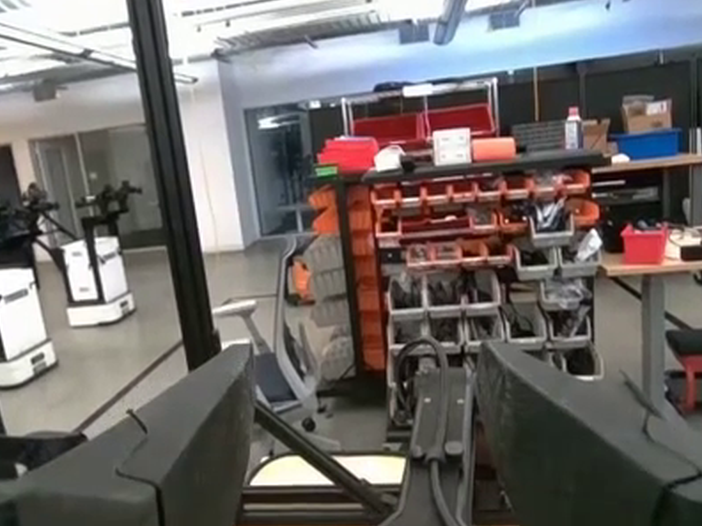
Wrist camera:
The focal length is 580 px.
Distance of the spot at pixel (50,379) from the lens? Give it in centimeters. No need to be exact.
385
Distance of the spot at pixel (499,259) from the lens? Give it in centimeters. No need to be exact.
235
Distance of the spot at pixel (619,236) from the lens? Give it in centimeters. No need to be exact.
244
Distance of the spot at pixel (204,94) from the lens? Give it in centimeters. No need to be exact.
550
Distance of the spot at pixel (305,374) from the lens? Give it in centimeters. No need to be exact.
275
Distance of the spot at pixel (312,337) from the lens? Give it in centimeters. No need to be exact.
322
